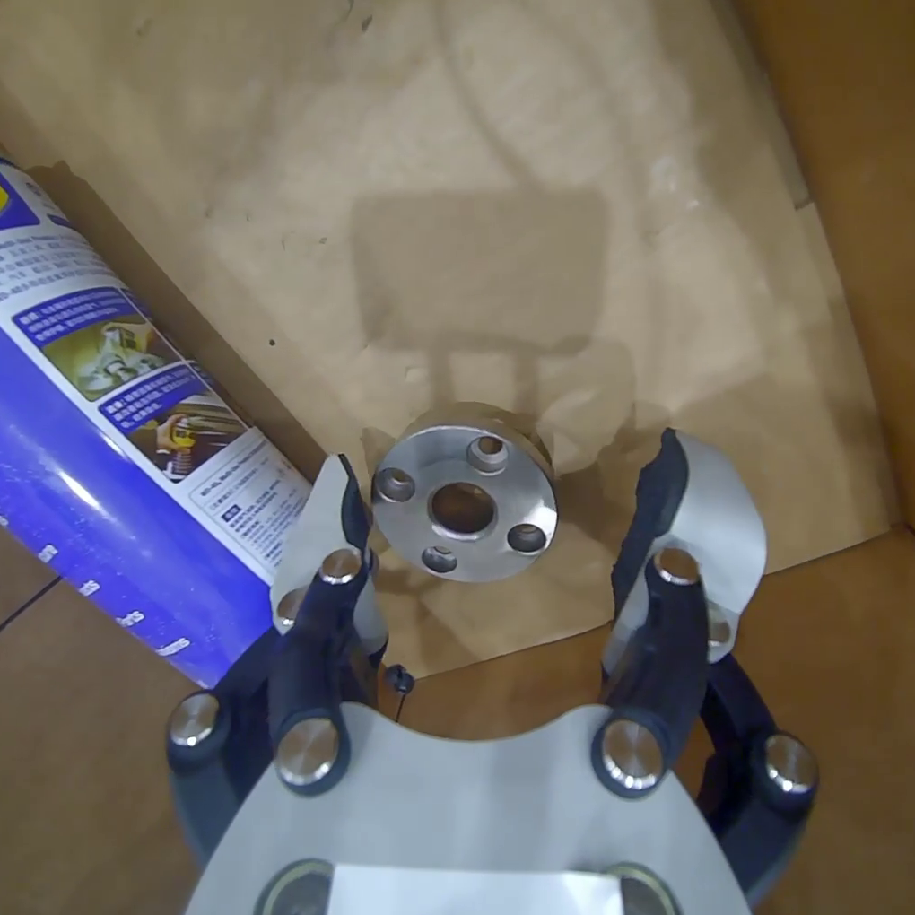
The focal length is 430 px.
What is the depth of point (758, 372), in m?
0.117
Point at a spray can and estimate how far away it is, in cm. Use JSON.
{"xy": [65, 405], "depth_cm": 9.2}
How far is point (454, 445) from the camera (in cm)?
10.7
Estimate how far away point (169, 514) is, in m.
0.103
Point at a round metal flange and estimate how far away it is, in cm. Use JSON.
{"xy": [464, 509], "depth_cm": 11.7}
